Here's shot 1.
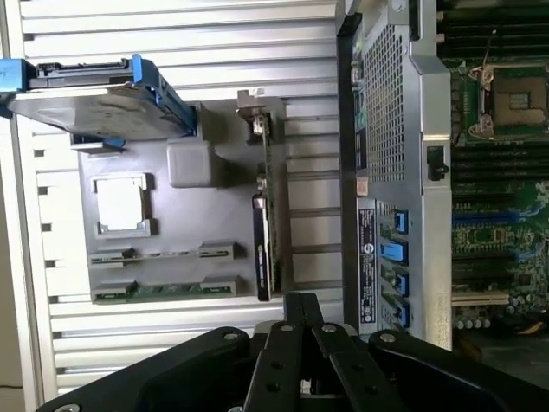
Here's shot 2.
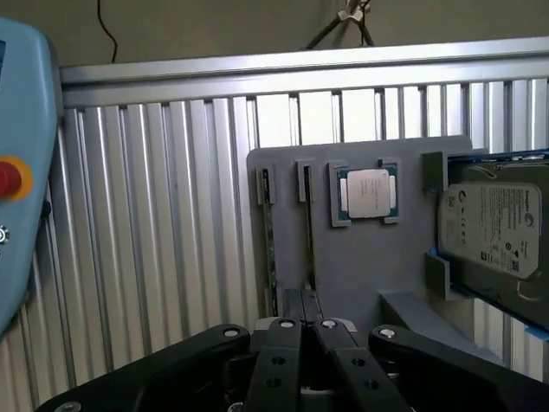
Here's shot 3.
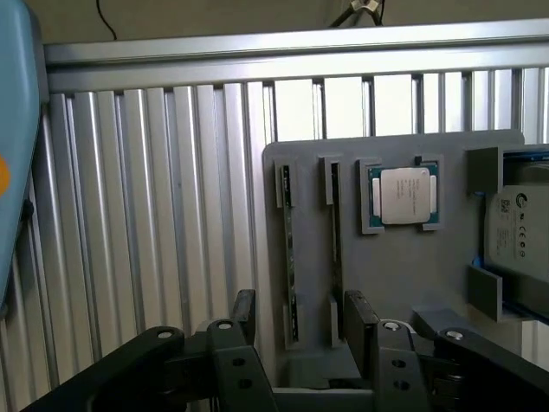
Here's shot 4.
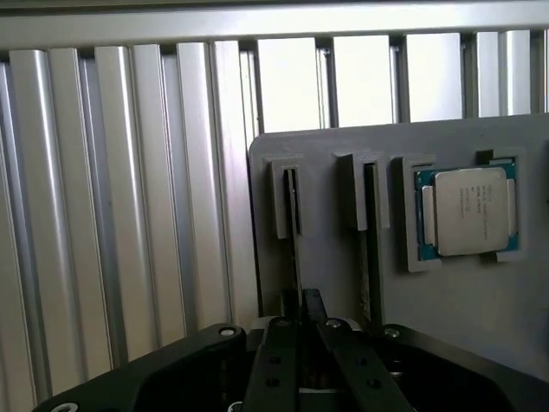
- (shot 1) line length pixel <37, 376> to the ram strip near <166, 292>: 7.4 inches
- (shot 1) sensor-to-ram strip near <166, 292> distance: 13.6 inches
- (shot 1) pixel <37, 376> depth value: 14.8 inches
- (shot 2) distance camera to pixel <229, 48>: 43.8 inches
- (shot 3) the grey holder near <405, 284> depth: 11.0 inches
